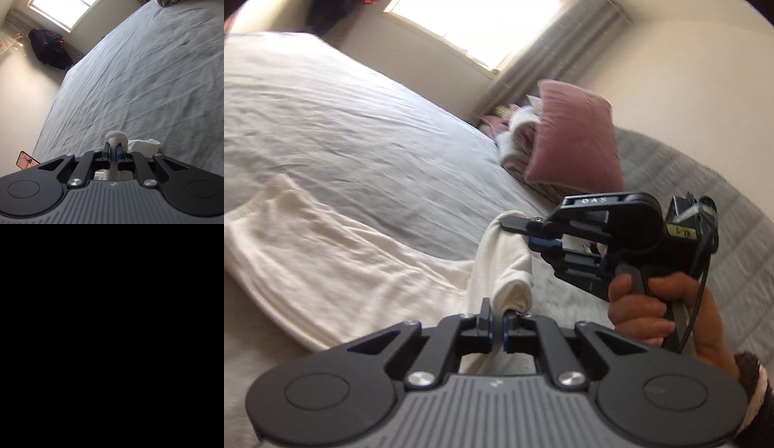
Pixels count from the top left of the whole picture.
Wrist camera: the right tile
How far away from the viewer does pixel (470, 229) sit? Measure in centimetres. Just the number. 43.4
Estimate depth: the cream-white garment located at (328, 255). Measure in centimetres. Just the number. 19.1
In this picture, how far from the camera is the pink pillow located at (571, 138)? Measure in centimetres. Just the number. 92.5
what is distance of the grey quilted headboard located at (706, 190) to the camera
Measure in centimetres. Just the number. 82.6
Tell me: pixel (379, 307) or the grey bed sheet located at (361, 145), which is nearer the camera? pixel (379, 307)
